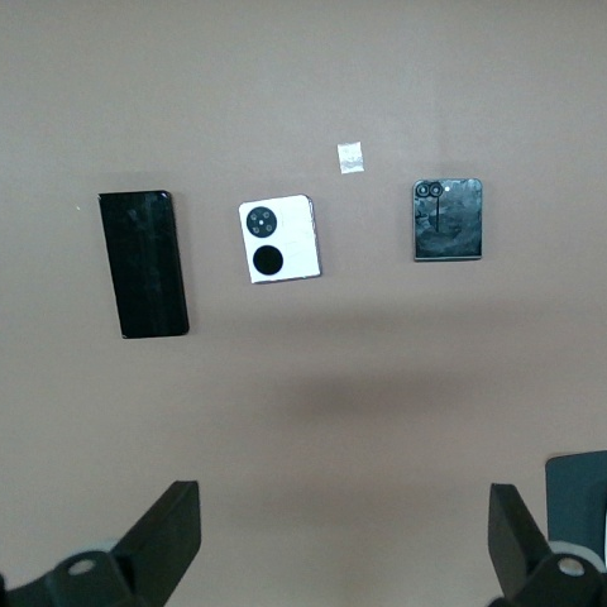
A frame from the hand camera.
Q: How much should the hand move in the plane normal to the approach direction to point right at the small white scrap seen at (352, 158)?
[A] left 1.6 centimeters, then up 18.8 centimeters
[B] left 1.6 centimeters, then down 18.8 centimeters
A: A
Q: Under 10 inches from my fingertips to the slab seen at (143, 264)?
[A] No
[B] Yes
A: A
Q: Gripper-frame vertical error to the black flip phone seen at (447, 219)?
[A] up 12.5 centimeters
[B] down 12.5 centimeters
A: A
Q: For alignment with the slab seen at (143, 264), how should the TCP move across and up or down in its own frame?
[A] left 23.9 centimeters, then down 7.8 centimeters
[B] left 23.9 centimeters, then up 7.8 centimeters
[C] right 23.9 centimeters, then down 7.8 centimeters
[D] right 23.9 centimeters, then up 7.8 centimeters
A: B
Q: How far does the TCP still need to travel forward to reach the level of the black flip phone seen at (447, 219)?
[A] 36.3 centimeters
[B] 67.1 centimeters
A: A
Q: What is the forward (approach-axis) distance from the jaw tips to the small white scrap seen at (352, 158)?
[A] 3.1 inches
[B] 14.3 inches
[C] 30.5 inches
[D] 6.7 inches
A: B
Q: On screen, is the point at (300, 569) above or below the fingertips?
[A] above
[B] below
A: B
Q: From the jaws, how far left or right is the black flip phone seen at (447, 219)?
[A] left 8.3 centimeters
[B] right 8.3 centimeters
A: B
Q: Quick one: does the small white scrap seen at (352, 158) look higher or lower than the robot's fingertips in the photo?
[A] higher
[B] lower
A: A
